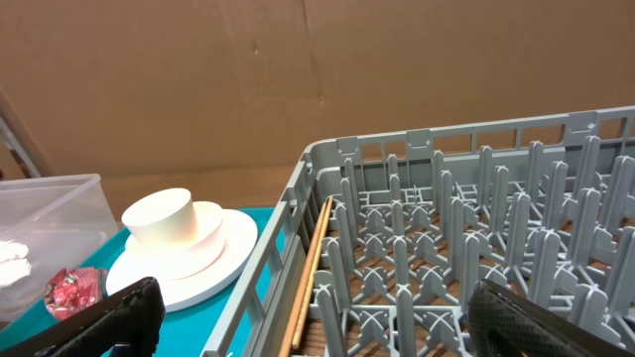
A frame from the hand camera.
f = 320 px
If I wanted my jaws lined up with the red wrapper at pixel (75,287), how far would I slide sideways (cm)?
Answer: 28.7 centimeters left
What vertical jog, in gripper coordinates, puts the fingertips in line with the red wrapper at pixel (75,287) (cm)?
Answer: 20.6 centimeters down
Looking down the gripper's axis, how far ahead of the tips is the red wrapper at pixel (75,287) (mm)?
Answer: 217 millimeters
